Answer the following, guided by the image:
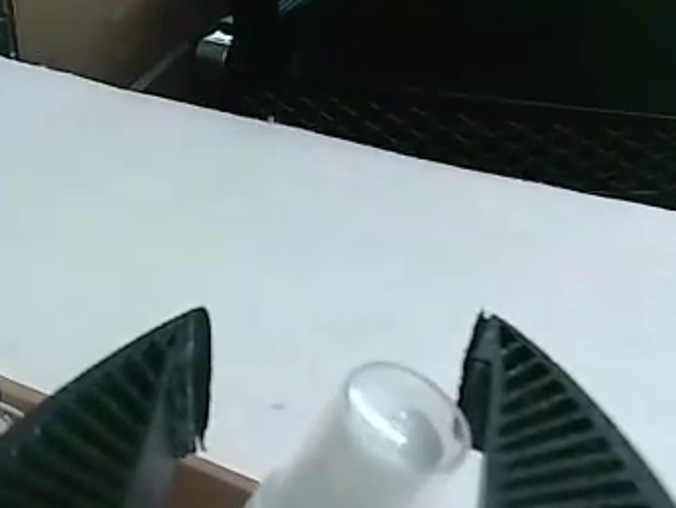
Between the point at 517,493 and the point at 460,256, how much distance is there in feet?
1.08

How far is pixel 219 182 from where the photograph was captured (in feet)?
1.47

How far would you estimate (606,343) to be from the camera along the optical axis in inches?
15.08

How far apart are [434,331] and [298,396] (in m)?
0.07

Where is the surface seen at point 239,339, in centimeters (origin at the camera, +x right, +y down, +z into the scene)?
(-4.0, 3.5, 35.9)

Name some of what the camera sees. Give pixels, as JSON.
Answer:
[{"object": "tilted bottle", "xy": [338, 493]}]

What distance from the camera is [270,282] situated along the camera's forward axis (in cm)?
39.1

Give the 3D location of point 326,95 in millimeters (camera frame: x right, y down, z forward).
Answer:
(-10, -132, 734)

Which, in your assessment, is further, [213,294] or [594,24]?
[594,24]

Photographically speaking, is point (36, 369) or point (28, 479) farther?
point (36, 369)

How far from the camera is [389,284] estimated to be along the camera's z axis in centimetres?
40.0

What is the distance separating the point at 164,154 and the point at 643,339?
0.816 ft

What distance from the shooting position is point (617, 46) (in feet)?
2.10

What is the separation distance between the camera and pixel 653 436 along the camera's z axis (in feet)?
1.13

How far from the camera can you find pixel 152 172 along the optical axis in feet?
1.47

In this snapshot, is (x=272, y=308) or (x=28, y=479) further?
(x=272, y=308)

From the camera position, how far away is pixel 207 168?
0.46 meters

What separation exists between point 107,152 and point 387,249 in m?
0.16
